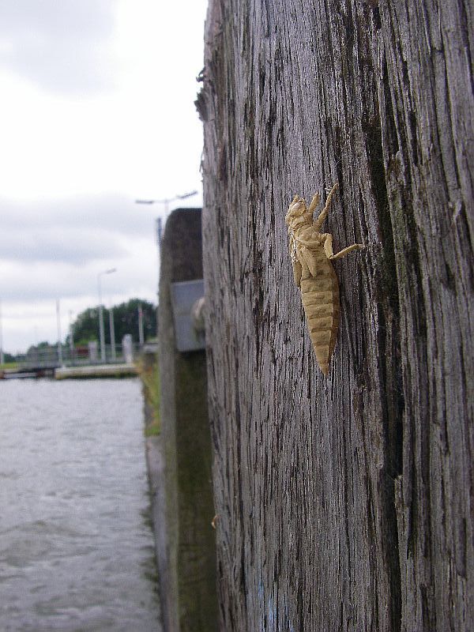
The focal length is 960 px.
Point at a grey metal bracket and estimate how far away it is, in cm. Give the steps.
Pixel: (188, 314)
Endpoints: (186, 281), (190, 350)
Size in pixels = sqrt((190 - 186)**2 + (350 - 281)**2) = 69 px
Physical size ~ 12.0 cm
Distance from the camera = focal length * physical size / size in pixels = 960 * 12.0 / 69 = 167.0 cm
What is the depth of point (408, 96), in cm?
78.3
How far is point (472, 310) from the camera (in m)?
0.74
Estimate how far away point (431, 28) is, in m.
0.76
